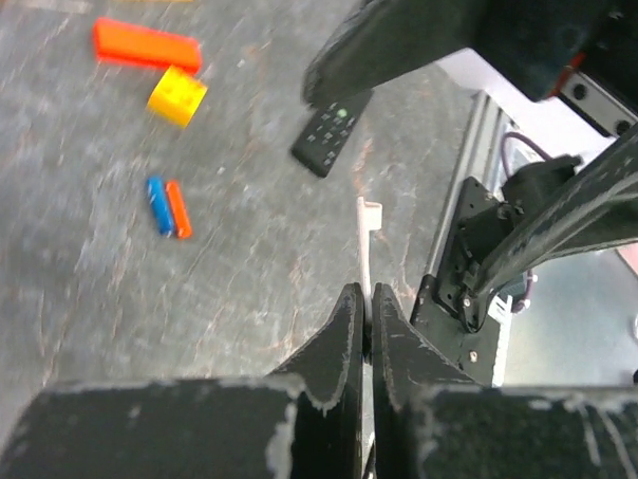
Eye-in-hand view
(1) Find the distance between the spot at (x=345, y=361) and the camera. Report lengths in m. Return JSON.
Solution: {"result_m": 0.085}
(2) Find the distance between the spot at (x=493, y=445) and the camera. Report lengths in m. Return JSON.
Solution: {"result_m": 0.030}
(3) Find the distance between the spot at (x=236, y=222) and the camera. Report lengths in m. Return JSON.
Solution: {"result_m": 0.371}
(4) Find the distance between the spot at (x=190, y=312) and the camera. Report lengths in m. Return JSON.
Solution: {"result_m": 0.326}
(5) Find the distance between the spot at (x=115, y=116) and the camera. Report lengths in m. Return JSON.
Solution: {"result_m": 0.351}
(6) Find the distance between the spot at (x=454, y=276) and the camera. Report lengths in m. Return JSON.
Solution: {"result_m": 0.473}
